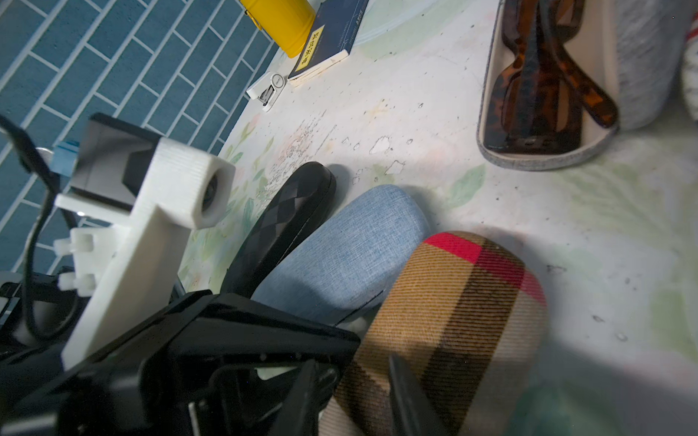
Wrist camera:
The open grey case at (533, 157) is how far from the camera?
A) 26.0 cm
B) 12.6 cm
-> B)
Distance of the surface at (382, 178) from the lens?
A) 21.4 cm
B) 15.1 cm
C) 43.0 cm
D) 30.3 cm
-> A)
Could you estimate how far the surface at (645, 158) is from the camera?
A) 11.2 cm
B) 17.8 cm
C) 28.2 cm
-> A)
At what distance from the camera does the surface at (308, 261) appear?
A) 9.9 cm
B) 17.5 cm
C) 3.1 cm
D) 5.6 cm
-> B)
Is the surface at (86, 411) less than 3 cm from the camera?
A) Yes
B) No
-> B)
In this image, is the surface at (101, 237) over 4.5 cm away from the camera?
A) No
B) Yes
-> B)
